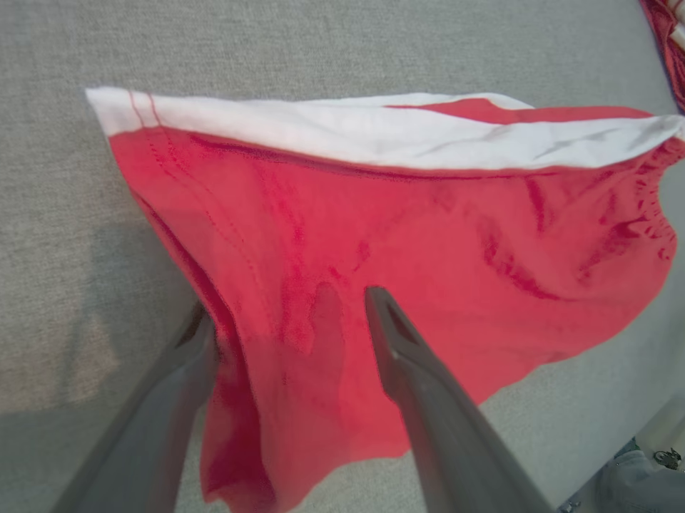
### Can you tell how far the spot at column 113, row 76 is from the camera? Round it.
Roughly 12 cm.

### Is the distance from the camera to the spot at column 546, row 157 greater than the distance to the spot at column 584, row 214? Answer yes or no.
no

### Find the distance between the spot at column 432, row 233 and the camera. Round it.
It's roughly 16 cm from the lens.

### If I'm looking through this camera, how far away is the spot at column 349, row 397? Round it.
I'd estimate 14 cm.

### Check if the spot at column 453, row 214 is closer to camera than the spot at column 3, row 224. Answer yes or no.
no

